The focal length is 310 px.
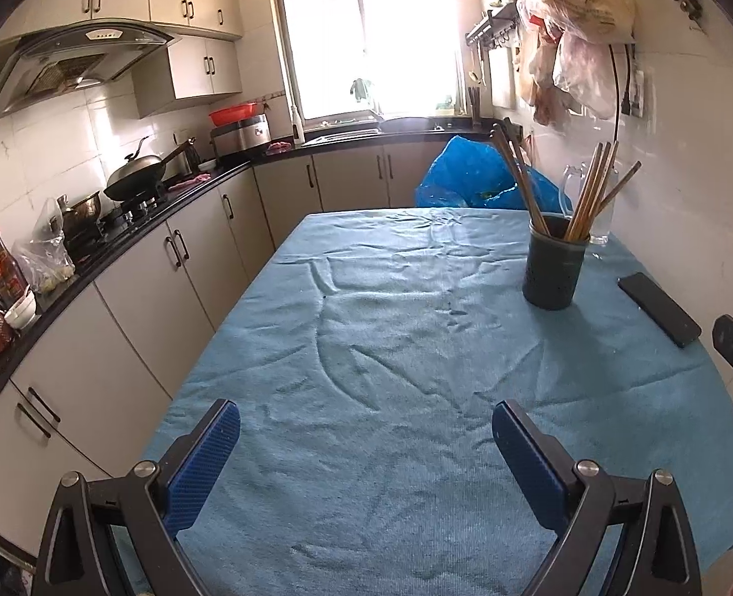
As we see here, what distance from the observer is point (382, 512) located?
18.9 centimetres

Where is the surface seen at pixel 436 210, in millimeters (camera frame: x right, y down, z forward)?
(152, -192, 649)

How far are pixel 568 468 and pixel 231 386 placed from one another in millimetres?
324

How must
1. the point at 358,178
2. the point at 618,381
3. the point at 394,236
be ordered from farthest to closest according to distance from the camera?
the point at 358,178, the point at 394,236, the point at 618,381

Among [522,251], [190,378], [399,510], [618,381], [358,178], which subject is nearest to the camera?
[399,510]

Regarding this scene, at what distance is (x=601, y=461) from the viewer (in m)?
0.182

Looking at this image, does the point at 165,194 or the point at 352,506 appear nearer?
the point at 352,506

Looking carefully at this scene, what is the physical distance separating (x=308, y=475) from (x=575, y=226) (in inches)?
15.88

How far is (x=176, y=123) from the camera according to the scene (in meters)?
1.492

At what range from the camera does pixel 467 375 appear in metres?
0.291

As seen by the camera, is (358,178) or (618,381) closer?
(618,381)

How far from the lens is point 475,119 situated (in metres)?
1.645

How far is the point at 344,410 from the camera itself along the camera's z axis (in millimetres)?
274

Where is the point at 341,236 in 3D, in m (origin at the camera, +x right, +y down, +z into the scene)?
(-0.049, -0.119, 0.590)

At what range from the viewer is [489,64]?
4.414ft

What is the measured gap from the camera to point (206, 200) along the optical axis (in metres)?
1.187

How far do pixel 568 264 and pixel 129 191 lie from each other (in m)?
1.470

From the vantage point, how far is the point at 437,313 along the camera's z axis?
1.222ft

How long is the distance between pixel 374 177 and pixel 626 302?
4.556 ft

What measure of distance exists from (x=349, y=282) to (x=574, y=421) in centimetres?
34.4

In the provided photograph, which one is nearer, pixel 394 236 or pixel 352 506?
pixel 352 506

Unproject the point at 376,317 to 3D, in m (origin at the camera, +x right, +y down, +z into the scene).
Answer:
(0.013, 0.024, 0.382)

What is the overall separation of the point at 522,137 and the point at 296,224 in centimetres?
134.1
